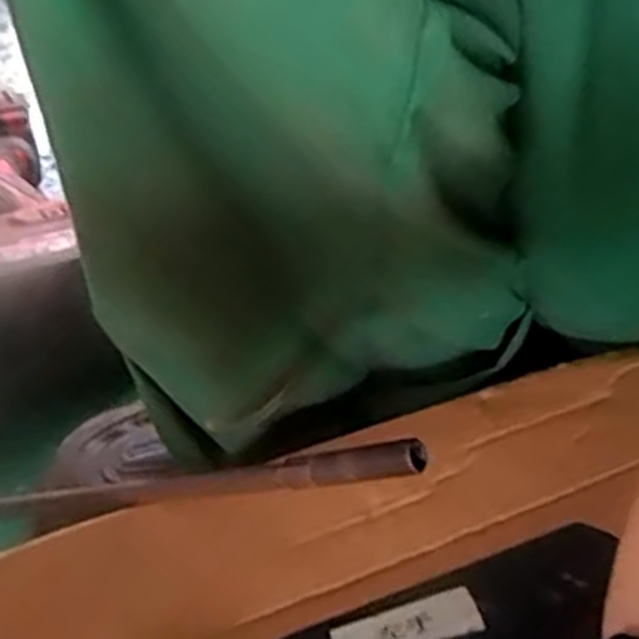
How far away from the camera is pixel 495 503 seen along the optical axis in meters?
0.331

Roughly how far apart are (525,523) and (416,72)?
0.177 m

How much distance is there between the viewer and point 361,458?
26.9 cm

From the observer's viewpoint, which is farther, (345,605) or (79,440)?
(79,440)

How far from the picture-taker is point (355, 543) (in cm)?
32.5

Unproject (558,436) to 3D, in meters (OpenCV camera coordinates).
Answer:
(0.090, 0.044, 0.348)

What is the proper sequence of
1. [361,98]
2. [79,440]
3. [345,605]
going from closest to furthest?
[361,98], [345,605], [79,440]

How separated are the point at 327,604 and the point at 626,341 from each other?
172mm

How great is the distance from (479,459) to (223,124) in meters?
0.158

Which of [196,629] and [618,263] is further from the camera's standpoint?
[618,263]

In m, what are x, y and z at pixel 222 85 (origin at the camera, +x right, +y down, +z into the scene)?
(-0.024, -0.058, 0.239)

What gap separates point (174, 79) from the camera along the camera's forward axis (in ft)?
0.809

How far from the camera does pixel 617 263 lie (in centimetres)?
35.7

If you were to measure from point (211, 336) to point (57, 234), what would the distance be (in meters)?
0.219

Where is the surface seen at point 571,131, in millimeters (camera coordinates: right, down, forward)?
(73, -54, 273)

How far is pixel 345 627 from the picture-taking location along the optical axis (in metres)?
0.149

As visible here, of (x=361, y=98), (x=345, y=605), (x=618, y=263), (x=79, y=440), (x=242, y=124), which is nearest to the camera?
(x=361, y=98)

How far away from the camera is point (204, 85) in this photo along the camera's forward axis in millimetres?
243

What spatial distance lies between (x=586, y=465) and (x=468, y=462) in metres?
0.043

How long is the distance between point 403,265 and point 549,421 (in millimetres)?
87

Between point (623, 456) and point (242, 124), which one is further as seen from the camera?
point (623, 456)

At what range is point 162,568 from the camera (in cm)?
32.5

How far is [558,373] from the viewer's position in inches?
14.49
